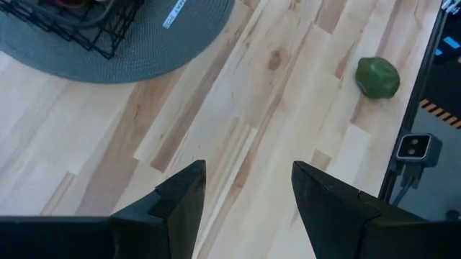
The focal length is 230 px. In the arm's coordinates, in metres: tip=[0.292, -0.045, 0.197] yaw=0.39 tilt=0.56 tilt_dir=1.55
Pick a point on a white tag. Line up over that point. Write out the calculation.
White tag: at (175, 11)
Spot straight below the gripper: (202, 170)
Offset right in the picture ≈ -0.042 m
Offset up in the picture ≈ 0.221 m
Picture right, in the arm's axes = (cos(yaw), sin(yaw)) = (cos(0.39), sin(0.39)) = (0.925, 0.380)
Picture up, in the arm's axes = (-sin(yaw), cos(yaw)) = (-0.380, 0.925)
Move = offset right × picture right + offset up × picture up = -0.042 × (0.925, 0.380) + 0.221 × (-0.380, 0.925) = (-0.123, 0.188) m
New position = tip + move = (0.292, -0.045) + (-0.123, 0.188) = (0.169, 0.143) m
Length of the move = √((-0.123)² + 0.188²) = 0.225 m
Lined up before the move (within 0.02 m)? 0.225 ≥ 0.02, so no
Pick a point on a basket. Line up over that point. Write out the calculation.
Basket: at (94, 25)
Spot straight below the gripper: (202, 170)
Offset right in the picture ≈ -0.102 m
Offset up in the picture ≈ 0.115 m
Picture right, in the arm's axes = (cos(yaw), sin(yaw)) = (cos(0.39), sin(0.39)) = (0.925, 0.380)
Picture up, in the arm's axes = (-sin(yaw), cos(yaw)) = (-0.380, 0.925)
Move = offset right × picture right + offset up × picture up = -0.102 × (0.925, 0.380) + 0.115 × (-0.380, 0.925) = (-0.138, 0.068) m
New position = tip + move = (0.292, -0.045) + (-0.138, 0.068) = (0.154, 0.023) m
Length of the move = √((-0.138)² + 0.068²) = 0.154 m
Lined up before the move (within 0.02 m)? 0.154 ≥ 0.02, so no
